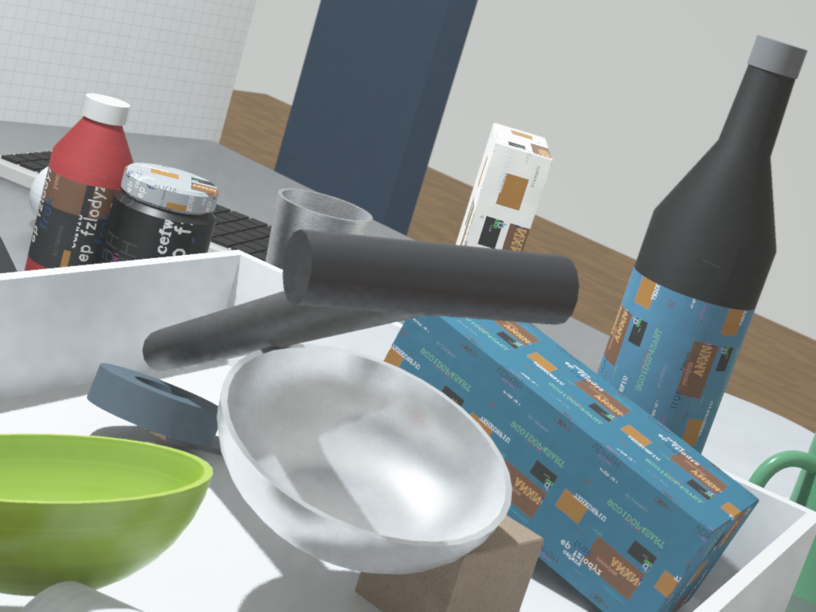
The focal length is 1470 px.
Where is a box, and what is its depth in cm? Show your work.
Position in the image: (583, 463)
Endpoints: (397, 336), (706, 575)
Span in pixels = sqrt((706 - 397)^2 + (575 - 336)^2) = 391 px
Real span ≈ 20.6 cm
Depth = focal length * real span / span in pixels = 1470 * 20.6 / 391 = 77.4 cm
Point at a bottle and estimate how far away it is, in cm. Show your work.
Position in the image: (705, 261)
Endpoints: (652, 214), (773, 259)
Span in pixels = sqrt((773 - 652)^2 + (259 - 214)^2) = 129 px
Real span ≈ 7.4 cm
Depth = focal length * real span / span in pixels = 1470 * 7.4 / 129 = 84.3 cm
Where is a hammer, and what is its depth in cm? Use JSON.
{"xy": [374, 287], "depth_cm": 51.9}
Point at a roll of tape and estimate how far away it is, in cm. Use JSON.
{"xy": [154, 405], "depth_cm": 74.4}
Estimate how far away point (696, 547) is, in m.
0.717
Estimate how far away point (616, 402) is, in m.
0.790
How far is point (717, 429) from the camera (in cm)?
114.2
